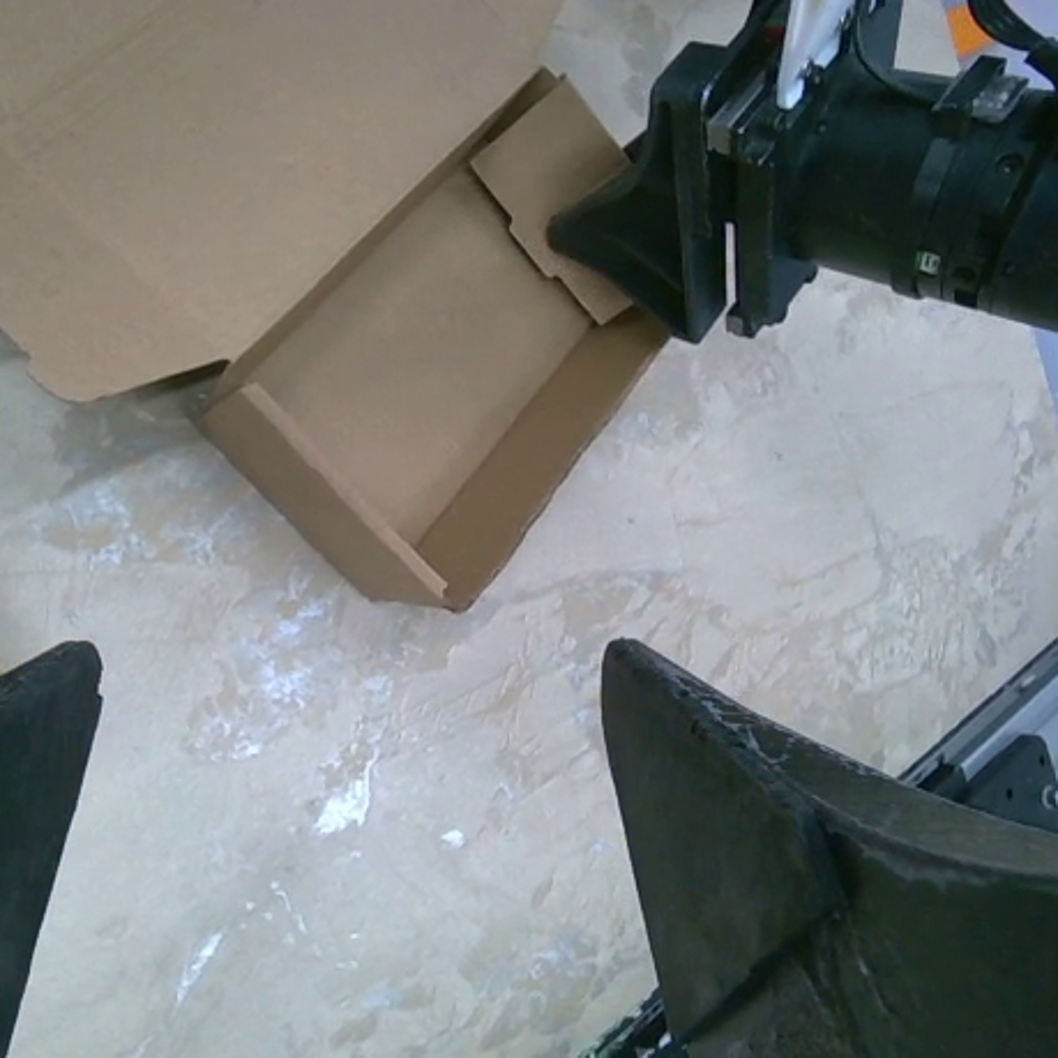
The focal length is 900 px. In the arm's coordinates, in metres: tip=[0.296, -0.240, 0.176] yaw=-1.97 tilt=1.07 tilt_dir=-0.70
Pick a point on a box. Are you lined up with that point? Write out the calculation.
Box: pixel (215, 125)
Spot straight below the gripper: (131, 661)
Offset right in the picture ≈ 0.006 m
Offset up in the picture ≈ 0.162 m
Picture right, in the arm's axes = (cos(yaw), sin(yaw)) = (cos(-1.97), sin(-1.97)) = (-0.389, -0.921)
Picture up, in the arm's axes = (-sin(yaw), cos(yaw)) = (0.921, -0.389)
Move = offset right * picture right + offset up * picture up = 0.006 * (-0.389, -0.921) + 0.162 * (0.921, -0.389) = (0.147, -0.069) m
Target = tip + move = (0.296, -0.240) + (0.147, -0.069) = (0.443, -0.309) m
Length of the move = sqrt(0.147^2 + (-0.069)^2) = 0.162 m
Lined up (within 0.02 m)? 0.162 >= 0.02, so no
